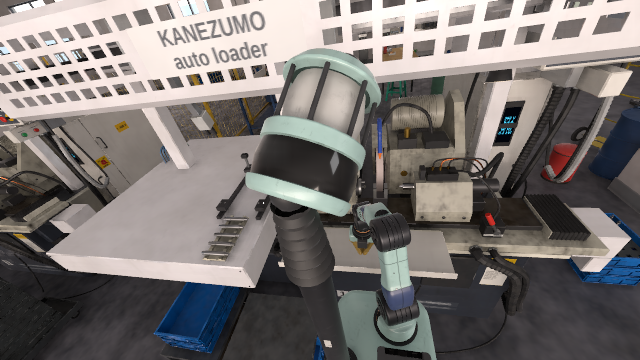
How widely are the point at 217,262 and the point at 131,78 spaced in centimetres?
75.8

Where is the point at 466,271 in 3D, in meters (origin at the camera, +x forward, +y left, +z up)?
(1.229, -0.766, -0.479)

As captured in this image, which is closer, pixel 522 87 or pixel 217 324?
pixel 522 87

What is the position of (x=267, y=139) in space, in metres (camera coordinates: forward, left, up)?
(0.238, 0.053, 0.041)

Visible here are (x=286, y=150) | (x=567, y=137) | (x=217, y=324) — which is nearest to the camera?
(x=286, y=150)

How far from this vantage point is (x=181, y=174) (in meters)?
1.653

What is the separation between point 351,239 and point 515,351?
5.188 feet

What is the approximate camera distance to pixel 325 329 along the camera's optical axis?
0.405 m

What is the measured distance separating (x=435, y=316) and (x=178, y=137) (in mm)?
2210

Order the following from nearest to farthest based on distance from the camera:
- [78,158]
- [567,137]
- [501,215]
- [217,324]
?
[501,215] → [217,324] → [78,158] → [567,137]

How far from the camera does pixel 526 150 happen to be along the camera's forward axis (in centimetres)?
134.1

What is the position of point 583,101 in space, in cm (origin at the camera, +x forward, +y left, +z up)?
(388.4, -435.6, 129.8)

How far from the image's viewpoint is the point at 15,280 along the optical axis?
2609 mm

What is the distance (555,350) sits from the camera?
57.04 inches

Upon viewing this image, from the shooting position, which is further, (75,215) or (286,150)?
(75,215)

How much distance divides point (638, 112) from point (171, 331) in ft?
14.423

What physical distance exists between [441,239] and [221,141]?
1790 millimetres

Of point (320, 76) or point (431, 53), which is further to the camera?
point (431, 53)

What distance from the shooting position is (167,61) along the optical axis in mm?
764

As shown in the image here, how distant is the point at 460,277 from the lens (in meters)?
1.268

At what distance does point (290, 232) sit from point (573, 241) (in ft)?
4.544

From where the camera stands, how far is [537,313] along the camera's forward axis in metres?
1.617

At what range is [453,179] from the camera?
112.7 centimetres
